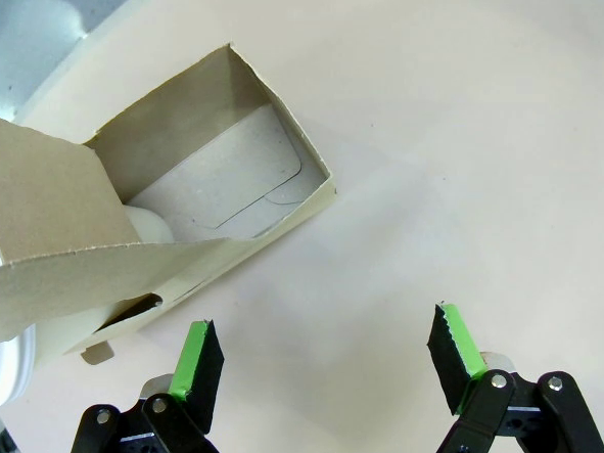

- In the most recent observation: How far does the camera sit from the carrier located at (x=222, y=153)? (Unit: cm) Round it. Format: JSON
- {"value_cm": 26}
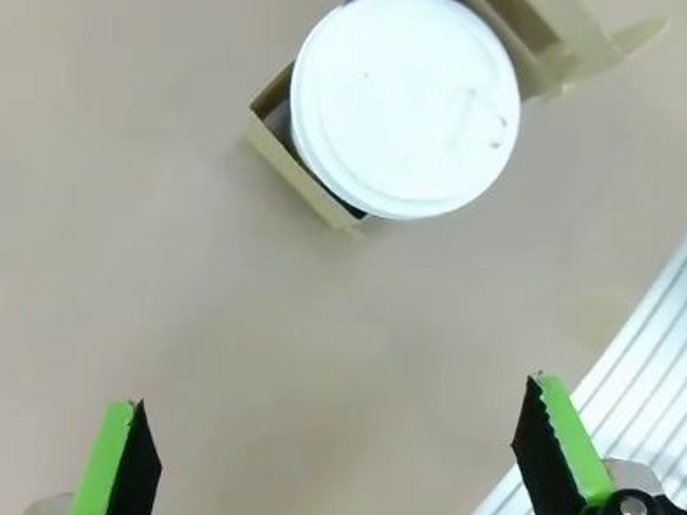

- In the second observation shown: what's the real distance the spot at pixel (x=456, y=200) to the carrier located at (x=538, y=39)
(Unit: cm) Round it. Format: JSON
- {"value_cm": 7}
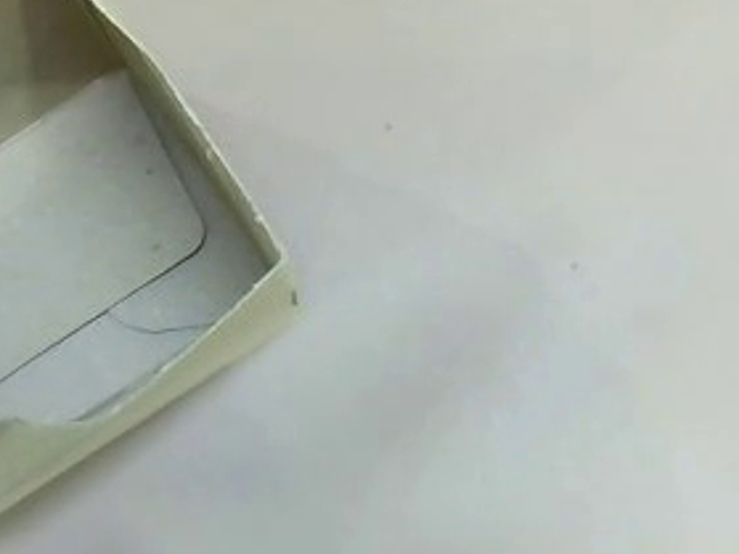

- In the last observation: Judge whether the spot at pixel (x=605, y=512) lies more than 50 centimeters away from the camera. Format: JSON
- {"value": false}
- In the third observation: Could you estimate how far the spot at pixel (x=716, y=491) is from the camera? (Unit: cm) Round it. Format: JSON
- {"value_cm": 24}
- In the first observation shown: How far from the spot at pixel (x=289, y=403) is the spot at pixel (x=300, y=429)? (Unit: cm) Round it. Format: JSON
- {"value_cm": 2}
